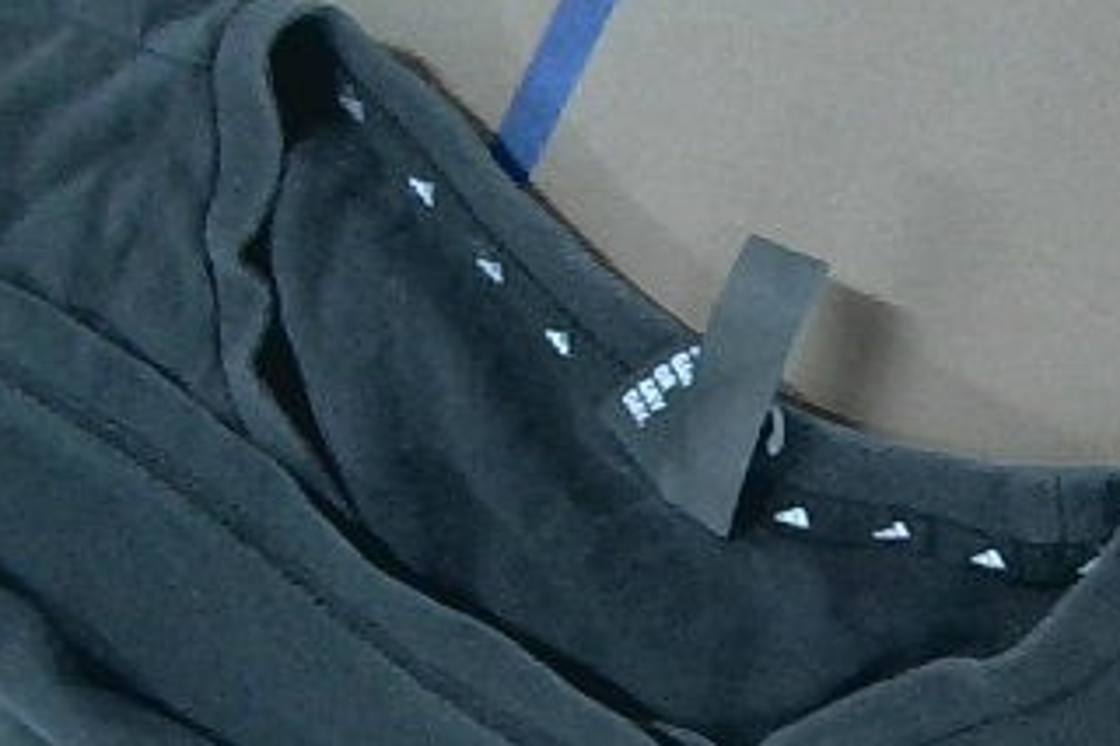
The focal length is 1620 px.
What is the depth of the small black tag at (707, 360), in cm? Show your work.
Actual size ≈ 5.2 cm
Edges: (659, 493), (753, 236)
Size in pixels = √((753 - 659)² + (493 - 236)²) = 274 px
Distance from the camera = focal length · actual size / size in pixels = 1620 · 5.2 / 274 = 30.7 cm
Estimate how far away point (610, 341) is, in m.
0.305
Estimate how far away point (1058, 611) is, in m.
0.291
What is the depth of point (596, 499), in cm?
31.4
